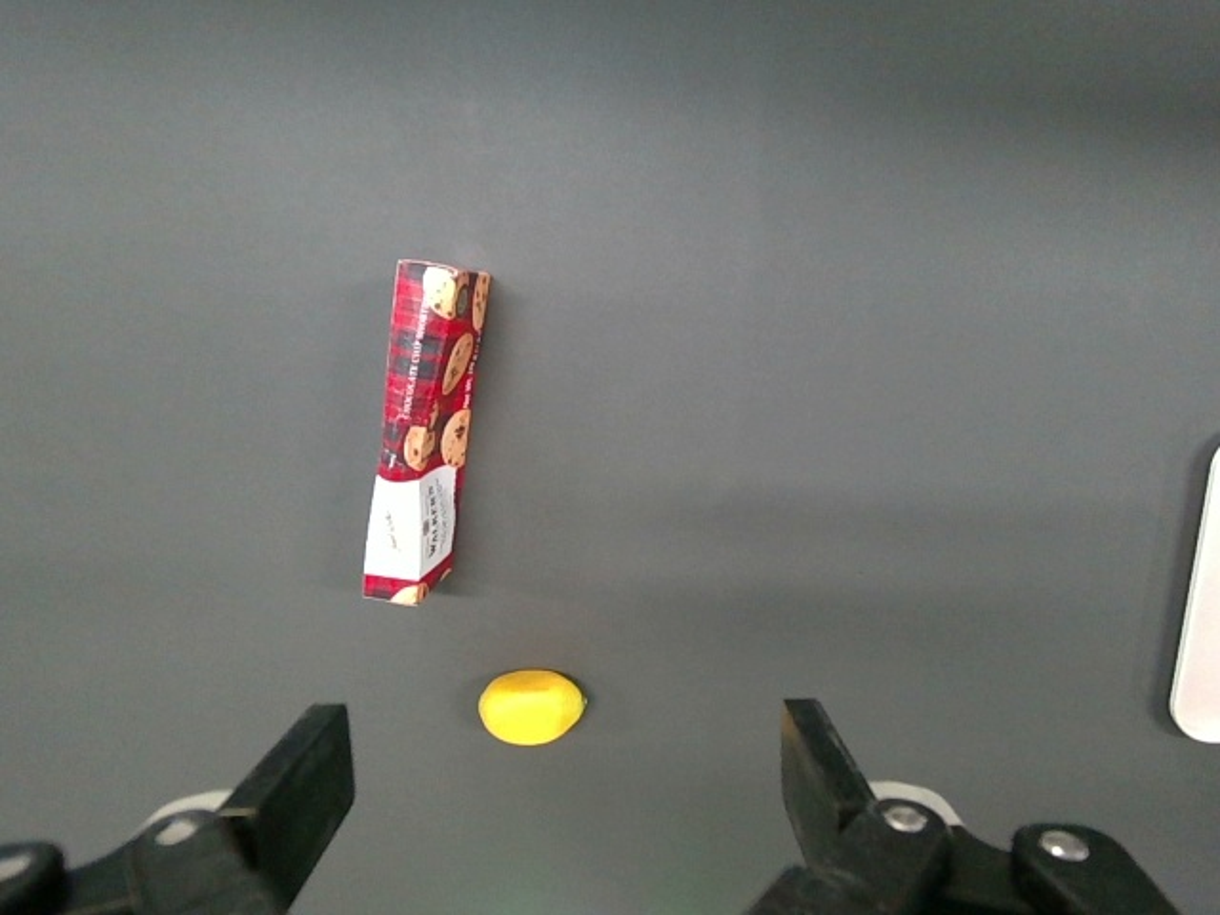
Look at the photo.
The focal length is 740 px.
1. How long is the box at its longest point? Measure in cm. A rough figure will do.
approximately 22 cm
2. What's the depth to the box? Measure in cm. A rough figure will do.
approximately 46 cm
